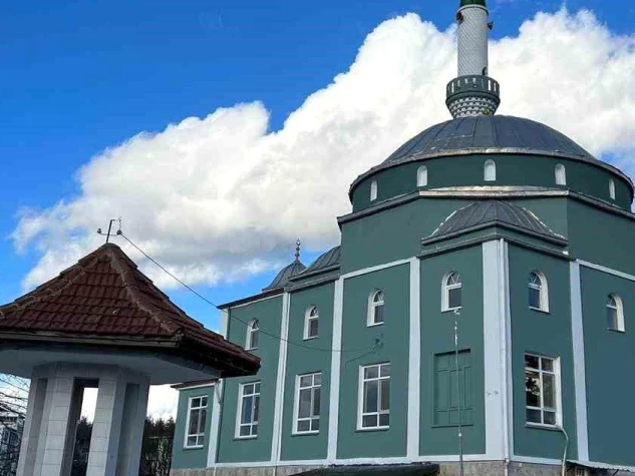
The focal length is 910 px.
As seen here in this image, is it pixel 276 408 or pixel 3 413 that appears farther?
pixel 276 408

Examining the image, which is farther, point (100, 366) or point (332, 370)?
point (332, 370)

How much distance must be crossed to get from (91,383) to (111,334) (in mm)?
1244

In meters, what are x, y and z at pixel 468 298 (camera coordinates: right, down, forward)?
(3.86, 1.53, 22.97)

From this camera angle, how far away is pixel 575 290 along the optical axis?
24.2m

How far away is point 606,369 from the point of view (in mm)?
24458

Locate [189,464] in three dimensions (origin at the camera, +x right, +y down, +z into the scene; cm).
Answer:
(-449, 797, 3292)

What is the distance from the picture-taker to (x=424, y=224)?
2561 cm

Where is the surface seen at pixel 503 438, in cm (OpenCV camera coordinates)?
(433, 466, 2119)

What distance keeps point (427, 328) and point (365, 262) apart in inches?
144

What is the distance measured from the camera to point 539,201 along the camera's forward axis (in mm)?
25609

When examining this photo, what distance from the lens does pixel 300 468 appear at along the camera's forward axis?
27159mm

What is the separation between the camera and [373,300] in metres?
26.3

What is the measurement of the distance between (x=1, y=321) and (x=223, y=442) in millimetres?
21727

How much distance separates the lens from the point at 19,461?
11147 mm

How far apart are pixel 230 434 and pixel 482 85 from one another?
1532cm

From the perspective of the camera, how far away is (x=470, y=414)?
22.1 metres

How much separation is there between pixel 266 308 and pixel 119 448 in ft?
65.1

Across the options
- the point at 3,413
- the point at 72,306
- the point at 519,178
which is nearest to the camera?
the point at 72,306

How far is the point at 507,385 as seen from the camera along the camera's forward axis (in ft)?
71.0

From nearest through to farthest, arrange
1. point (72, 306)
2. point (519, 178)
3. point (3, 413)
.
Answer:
point (72, 306) → point (3, 413) → point (519, 178)

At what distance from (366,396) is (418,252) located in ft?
14.1

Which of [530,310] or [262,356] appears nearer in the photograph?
[530,310]
